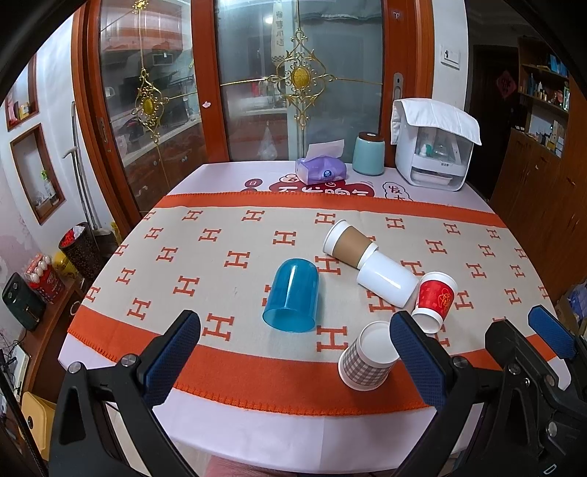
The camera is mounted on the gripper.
Input: What's the z-distance of the point at (453, 351) from the camera, in cm? Number only.
Output: 25.9
Input: Which of the two, the point at (279, 190) or the point at (426, 234), is further from the camera?
Output: point at (279, 190)
Input: How far does the point at (321, 217) lie from the point of view of this shot, in cm? Number only.
Output: 52.0
Input: What's the camera's distance to the point at (339, 208), in cm? Number only.
Output: 54.7
Input: Estimate the true distance between the point at (276, 350) and the point at (279, 190). In cm, please. Number only.
Output: 46.0
Input: From where this photo was taken, how far away is the point at (396, 246), in cm? Number only.
Output: 44.0
Input: Where along the depth axis is the point at (276, 350), counting from the camera, in cm? Number only.
Output: 29.2
Input: For the log: distance between the point at (453, 351) and the point at (426, 234), in cm? Number only.
Output: 29.3
